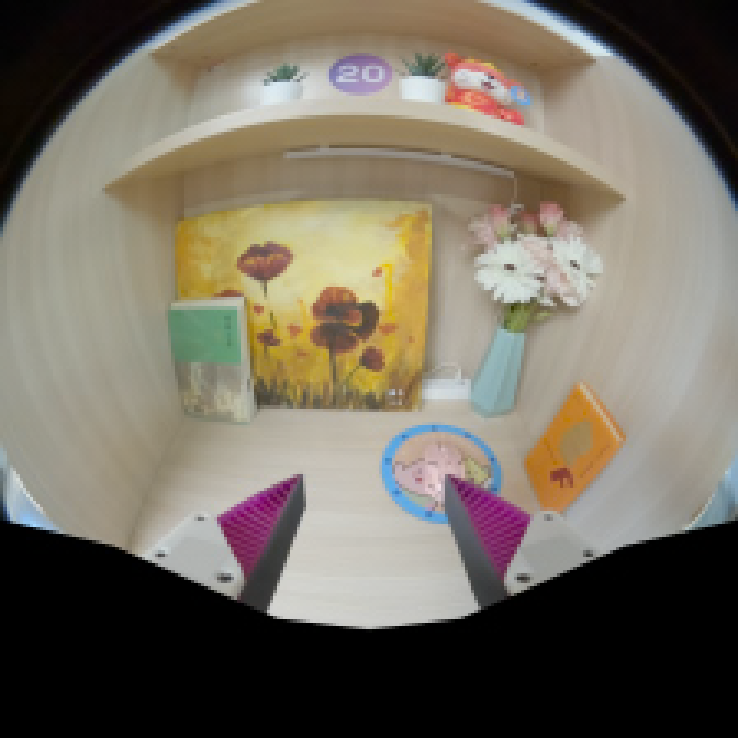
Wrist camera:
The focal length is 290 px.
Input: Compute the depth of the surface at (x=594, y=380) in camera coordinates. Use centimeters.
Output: The surface at (x=594, y=380) sits 34.1 centimeters from the camera.
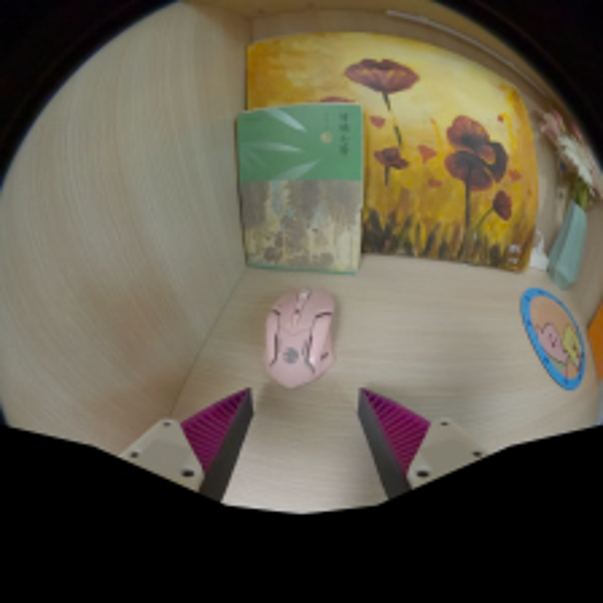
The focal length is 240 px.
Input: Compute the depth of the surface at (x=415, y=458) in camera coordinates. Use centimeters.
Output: The surface at (x=415, y=458) sits 7.0 centimeters from the camera.
